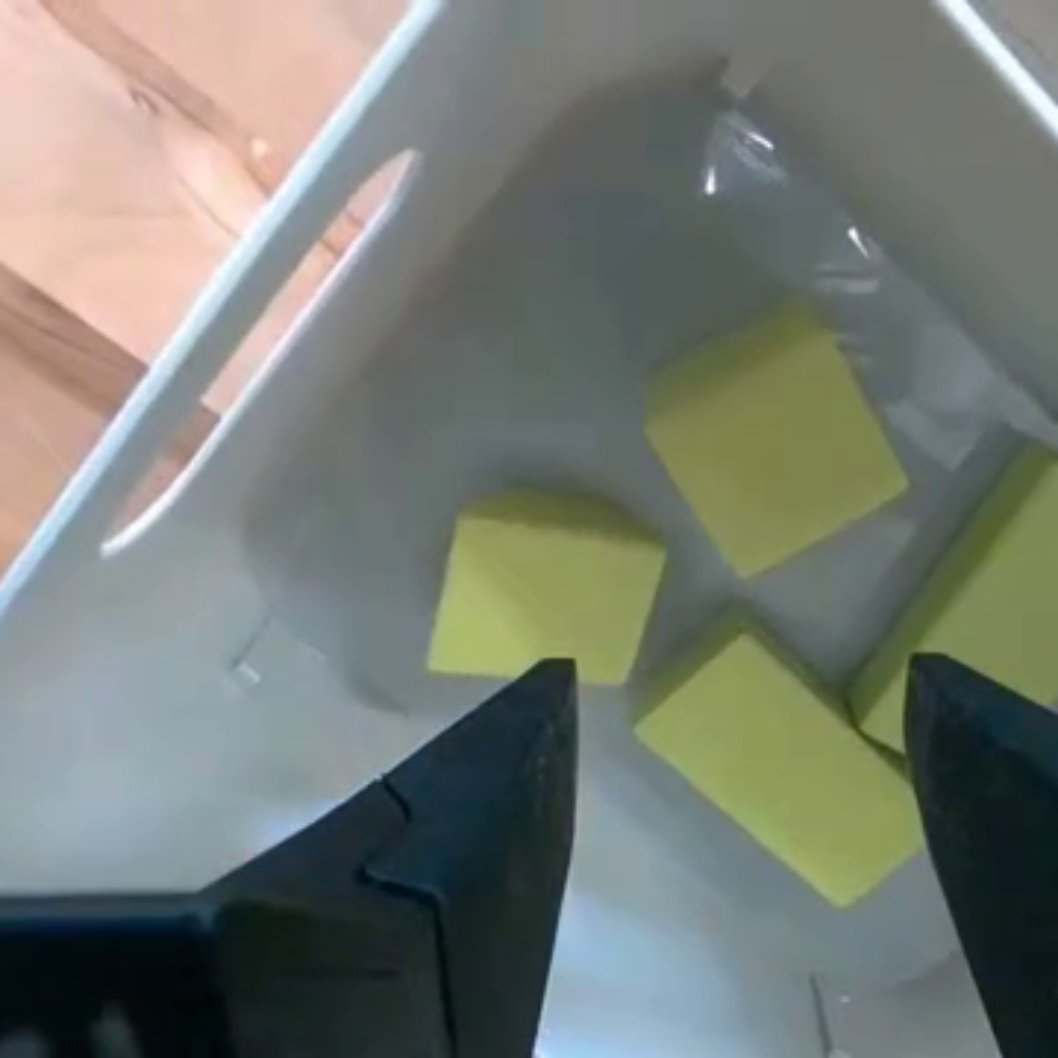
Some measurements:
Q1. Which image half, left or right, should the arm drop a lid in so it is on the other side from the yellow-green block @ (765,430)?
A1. left

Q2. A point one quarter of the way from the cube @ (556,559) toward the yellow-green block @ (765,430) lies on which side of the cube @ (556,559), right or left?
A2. right

